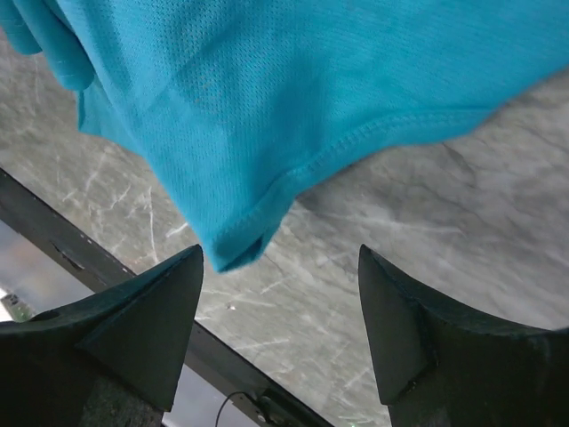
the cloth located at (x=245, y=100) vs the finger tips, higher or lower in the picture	higher
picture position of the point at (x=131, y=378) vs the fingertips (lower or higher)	lower
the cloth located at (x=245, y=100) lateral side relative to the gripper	left
